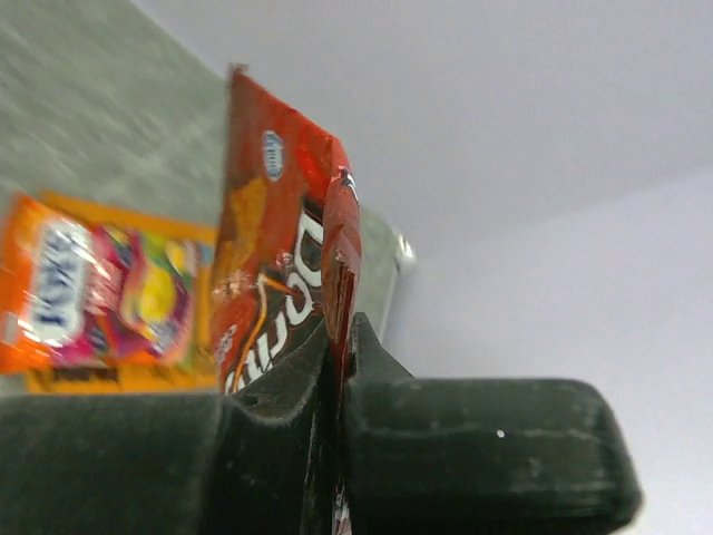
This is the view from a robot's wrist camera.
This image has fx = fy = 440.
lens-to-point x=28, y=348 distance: 32.4 centimetres
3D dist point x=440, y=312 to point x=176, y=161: 40.6 centimetres
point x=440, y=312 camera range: 64.9 centimetres
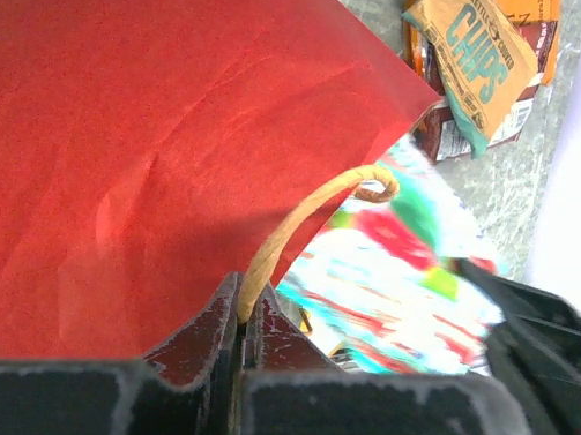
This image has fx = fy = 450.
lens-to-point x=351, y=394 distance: 3.2 centimetres
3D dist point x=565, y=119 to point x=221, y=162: 84.5 centimetres
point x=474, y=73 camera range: 53.0 centimetres
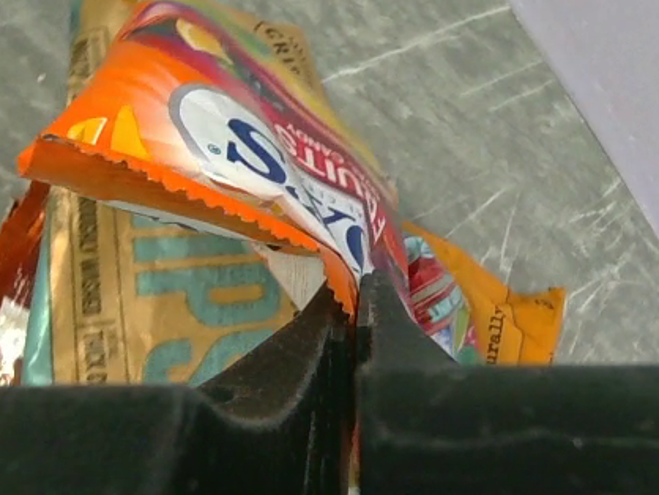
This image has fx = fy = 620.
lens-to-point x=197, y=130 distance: 11.5 centimetres
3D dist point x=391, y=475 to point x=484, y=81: 40.5 centimetres
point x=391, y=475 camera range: 3.1 centimetres
